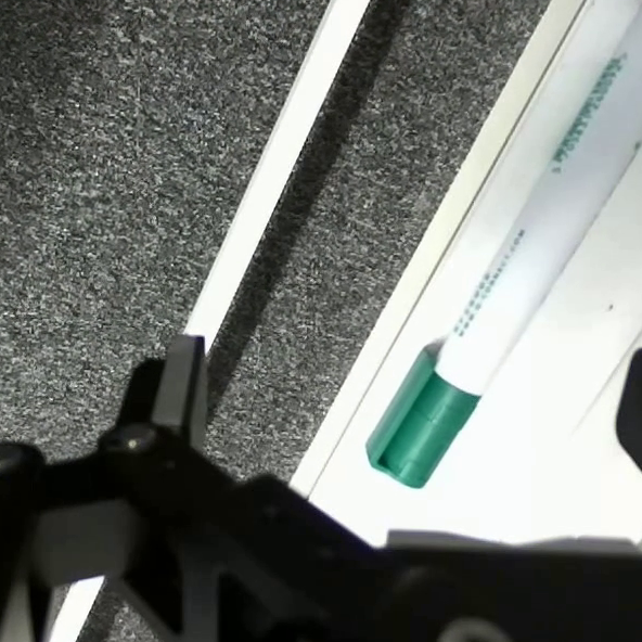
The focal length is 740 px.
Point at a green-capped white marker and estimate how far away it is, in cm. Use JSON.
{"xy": [551, 206], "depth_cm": 19.2}
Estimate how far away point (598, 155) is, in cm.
18.6
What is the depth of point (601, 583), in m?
0.088
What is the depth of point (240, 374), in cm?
96.8
